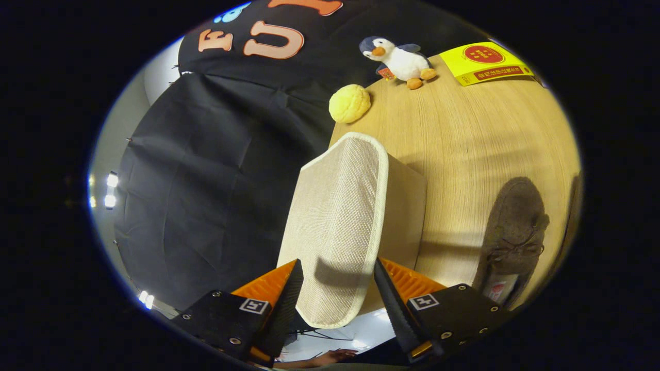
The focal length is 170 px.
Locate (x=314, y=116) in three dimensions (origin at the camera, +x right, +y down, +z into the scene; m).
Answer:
(-0.128, -0.549, 0.969)

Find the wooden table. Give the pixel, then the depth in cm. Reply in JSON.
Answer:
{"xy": [464, 149], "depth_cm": 22.8}

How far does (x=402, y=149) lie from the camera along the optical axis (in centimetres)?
36.1

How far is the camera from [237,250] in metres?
0.780

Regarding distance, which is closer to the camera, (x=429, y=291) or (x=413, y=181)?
(x=429, y=291)

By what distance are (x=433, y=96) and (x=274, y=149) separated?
866 millimetres

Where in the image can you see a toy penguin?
(400, 59)

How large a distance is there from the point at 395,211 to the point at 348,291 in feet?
0.394

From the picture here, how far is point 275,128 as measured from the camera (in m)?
0.927

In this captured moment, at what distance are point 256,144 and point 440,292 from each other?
103.2 cm

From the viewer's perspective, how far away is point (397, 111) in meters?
0.400

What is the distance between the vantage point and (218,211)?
749 mm

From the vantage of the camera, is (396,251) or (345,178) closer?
(345,178)

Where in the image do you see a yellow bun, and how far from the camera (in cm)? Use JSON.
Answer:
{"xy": [349, 103], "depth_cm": 47.1}

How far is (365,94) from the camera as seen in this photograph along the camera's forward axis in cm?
46.7

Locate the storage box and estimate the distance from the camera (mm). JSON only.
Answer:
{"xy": [407, 216], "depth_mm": 220}

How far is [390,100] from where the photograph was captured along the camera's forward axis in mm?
435

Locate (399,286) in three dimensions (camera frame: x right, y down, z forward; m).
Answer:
(0.043, 0.072, 0.090)

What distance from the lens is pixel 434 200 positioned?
0.262 metres

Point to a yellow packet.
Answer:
[484,63]

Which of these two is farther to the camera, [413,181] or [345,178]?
[413,181]

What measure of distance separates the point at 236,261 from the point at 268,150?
763 millimetres
